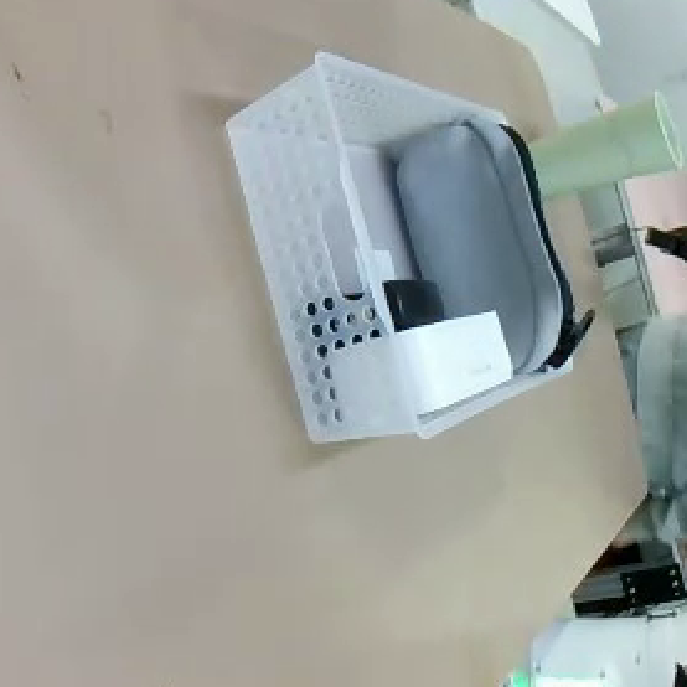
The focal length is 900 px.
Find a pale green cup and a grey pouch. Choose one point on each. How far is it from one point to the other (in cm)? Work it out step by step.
Pale green cup: at (628, 145), depth ≈ 88.5 cm
Grey pouch: at (467, 177), depth ≈ 62.5 cm
Offset in the image plane ≈ 24.0 cm
Depth offset = 88.5 - 62.5 = 26.0 cm
Total distance = √(offset in the image plane² + depth offset²) = √(24.0² + 26.0²) = 35.4 cm
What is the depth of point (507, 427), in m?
0.741
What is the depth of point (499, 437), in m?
0.724
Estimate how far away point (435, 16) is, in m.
0.788
